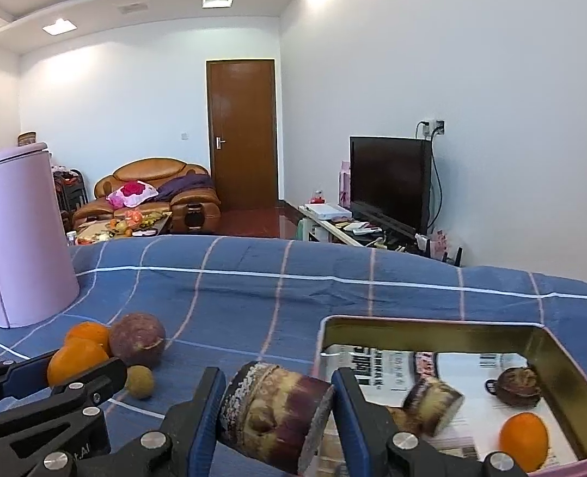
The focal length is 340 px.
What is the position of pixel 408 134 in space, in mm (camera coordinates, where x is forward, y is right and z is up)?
(1774, 650, 610)

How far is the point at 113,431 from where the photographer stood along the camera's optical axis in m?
0.179

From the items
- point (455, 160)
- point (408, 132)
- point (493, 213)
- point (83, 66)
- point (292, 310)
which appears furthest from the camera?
point (83, 66)

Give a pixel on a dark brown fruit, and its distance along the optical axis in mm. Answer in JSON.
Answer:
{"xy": [517, 387], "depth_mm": 192}

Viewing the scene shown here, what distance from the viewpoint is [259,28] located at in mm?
3962

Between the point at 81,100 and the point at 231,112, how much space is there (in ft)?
6.696

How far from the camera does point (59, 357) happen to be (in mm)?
139

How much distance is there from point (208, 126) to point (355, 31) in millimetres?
2500

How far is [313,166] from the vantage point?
3321 mm

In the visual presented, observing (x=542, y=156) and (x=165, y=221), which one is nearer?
(x=542, y=156)

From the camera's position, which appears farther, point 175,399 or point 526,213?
point 526,213

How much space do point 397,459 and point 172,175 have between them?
3.998 m

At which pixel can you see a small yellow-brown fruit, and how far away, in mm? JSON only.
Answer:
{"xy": [139, 380], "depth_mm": 211}

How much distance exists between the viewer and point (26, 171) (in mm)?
293

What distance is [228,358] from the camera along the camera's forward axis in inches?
10.64

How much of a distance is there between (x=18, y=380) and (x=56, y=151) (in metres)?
4.715

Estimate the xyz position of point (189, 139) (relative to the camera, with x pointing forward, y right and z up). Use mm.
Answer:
(4075, -1321, 1316)

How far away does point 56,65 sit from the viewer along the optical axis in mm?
3260

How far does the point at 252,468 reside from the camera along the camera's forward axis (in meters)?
0.161
